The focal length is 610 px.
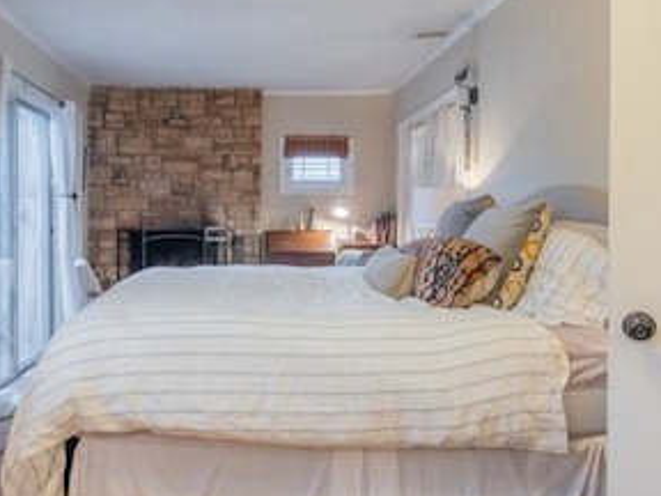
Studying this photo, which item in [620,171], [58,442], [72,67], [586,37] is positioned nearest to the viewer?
[620,171]

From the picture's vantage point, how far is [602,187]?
2.53 m

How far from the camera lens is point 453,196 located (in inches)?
150

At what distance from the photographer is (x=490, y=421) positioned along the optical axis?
1.92 metres

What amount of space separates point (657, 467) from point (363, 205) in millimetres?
4967

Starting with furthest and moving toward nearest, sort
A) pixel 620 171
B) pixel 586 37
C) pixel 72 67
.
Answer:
1. pixel 72 67
2. pixel 586 37
3. pixel 620 171

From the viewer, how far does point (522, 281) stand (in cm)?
231

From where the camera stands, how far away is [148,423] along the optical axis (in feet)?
5.95

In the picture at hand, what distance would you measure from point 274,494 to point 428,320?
0.75 meters

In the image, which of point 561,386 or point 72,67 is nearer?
point 561,386

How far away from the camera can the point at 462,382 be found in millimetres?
1908

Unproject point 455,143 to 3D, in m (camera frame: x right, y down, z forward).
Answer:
(0.82, -0.71, 4.24)

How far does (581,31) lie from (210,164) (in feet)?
13.3

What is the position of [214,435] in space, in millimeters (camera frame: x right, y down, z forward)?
(-358, 560, 1846)

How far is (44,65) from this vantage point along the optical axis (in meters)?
4.39

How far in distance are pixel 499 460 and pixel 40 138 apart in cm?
397

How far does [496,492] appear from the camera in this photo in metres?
2.08

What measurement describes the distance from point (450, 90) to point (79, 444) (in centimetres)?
344

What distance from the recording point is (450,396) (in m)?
1.90

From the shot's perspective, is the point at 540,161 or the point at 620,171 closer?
the point at 620,171

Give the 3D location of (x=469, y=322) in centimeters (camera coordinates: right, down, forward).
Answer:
(43, 23, 202)

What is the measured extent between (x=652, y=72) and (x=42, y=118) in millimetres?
4324

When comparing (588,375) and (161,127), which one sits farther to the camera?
(161,127)
